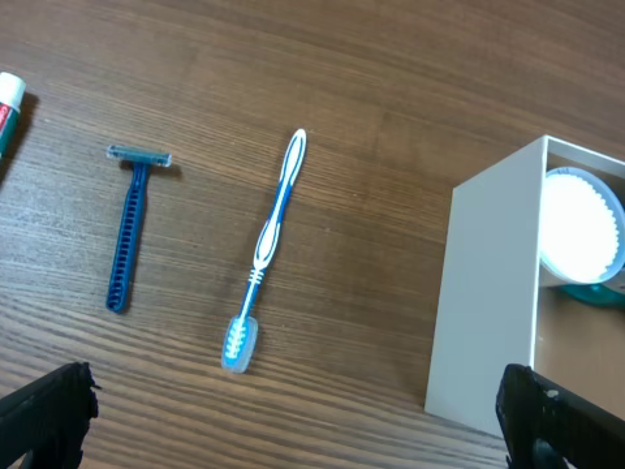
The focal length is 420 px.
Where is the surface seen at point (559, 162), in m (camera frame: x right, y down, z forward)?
(0.167, -0.049, 0.290)

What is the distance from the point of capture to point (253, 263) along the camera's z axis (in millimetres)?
307

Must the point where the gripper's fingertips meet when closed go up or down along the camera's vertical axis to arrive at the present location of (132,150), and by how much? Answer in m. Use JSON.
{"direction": "up", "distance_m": 0.092}

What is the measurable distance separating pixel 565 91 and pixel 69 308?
48.0 cm

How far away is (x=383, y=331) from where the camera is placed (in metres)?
0.320

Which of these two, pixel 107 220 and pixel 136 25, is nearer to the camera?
pixel 107 220

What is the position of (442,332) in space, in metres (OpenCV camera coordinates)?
(0.096, 0.073, 0.318)

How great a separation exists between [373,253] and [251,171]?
4.46 inches

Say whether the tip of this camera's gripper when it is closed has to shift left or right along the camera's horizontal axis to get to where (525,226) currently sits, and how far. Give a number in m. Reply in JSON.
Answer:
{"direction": "right", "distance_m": 0.135}

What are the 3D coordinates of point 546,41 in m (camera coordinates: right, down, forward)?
(0.239, -0.198, 0.438)

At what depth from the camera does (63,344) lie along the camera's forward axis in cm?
26.4

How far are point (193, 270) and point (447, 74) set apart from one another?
0.289m

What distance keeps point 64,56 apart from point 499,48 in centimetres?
38.9

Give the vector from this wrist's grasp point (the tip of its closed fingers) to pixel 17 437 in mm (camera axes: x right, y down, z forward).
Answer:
(-45, 0, -26)

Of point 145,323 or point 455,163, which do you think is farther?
point 455,163

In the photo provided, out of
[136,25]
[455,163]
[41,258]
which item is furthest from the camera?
[455,163]

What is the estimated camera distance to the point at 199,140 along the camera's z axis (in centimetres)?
32.0

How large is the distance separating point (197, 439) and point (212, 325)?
0.243 feet

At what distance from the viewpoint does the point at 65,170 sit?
11.41 inches

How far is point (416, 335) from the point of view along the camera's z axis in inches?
12.84

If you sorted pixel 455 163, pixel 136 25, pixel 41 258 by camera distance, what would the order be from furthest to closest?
1. pixel 455 163
2. pixel 136 25
3. pixel 41 258

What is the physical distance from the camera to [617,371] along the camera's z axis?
36.3cm

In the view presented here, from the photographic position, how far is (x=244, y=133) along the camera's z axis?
1.082ft

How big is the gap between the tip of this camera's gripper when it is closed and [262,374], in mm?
208

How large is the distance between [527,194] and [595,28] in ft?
1.061

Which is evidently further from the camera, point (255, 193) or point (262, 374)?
point (255, 193)

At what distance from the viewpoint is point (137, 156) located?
0.949ft
